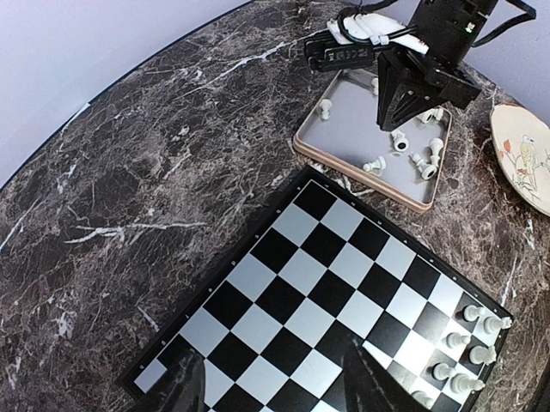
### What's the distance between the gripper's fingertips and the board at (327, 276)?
16.4 centimetres

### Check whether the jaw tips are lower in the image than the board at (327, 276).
Yes

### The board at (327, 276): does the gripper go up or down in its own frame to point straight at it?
Down

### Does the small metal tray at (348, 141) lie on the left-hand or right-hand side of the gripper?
Right

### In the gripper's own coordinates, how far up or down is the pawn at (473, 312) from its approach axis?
Down: 9.4 centimetres

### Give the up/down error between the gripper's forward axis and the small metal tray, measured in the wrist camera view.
Up: 2.4 centimetres

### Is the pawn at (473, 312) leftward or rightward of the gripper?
Right

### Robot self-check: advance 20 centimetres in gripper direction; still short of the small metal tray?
Yes

